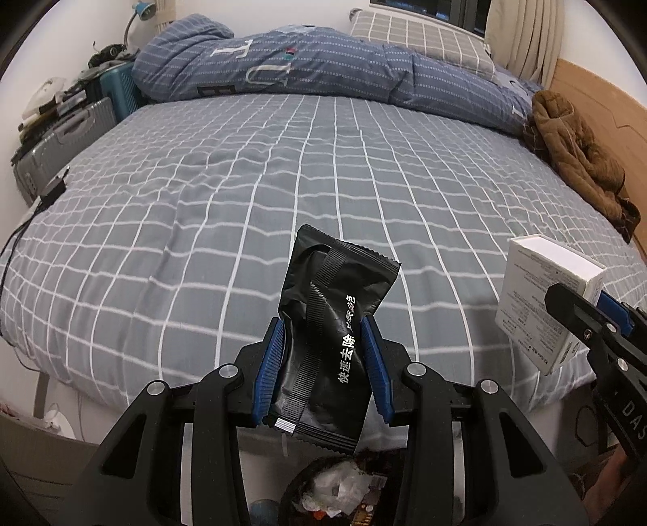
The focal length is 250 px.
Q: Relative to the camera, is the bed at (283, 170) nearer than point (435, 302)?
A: no
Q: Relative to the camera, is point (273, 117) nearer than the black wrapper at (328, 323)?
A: no
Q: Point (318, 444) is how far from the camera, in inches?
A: I'd say 3.3 inches.
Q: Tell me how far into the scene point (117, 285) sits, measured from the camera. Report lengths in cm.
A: Point (117, 285) sits about 17.8 centimeters away.
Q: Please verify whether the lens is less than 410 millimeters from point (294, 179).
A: yes
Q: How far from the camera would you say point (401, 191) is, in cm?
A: That's 29.8 centimeters.
